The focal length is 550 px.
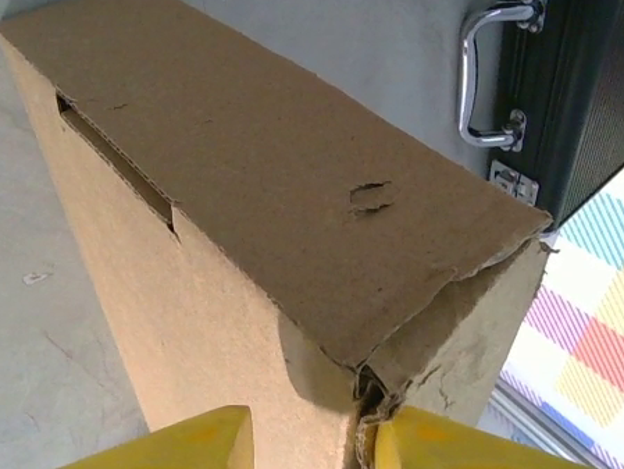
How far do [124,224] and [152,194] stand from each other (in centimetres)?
2.8

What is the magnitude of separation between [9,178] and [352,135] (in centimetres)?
14.1

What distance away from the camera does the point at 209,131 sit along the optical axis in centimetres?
12.1

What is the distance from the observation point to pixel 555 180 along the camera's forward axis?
381 mm

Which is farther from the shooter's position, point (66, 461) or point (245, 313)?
point (66, 461)

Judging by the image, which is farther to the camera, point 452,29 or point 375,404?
point 452,29

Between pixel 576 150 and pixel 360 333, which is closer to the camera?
pixel 360 333

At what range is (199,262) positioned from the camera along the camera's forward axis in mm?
109

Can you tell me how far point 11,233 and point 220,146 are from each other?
5.17 inches

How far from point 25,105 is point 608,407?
2.670 feet

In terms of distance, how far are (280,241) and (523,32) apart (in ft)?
0.94

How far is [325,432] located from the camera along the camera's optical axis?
0.09 m

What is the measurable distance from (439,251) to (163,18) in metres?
0.12

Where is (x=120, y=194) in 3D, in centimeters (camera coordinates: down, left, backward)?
(-1.0, 4.8, -13.5)

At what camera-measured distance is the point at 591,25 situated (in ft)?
0.95

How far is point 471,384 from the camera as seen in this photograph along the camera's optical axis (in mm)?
113

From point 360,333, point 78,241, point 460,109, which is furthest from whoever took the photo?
point 460,109

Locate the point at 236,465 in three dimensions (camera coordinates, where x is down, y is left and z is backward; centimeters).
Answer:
(3.3, 1.1, -7.7)

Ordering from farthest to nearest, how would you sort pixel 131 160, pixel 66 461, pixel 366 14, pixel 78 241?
pixel 66 461 > pixel 366 14 > pixel 78 241 > pixel 131 160

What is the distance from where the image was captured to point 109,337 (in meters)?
0.27

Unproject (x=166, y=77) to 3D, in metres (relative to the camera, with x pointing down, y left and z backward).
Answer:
(-0.040, 0.037, -0.138)

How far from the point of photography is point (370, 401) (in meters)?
0.09

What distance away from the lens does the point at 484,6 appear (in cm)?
31.9
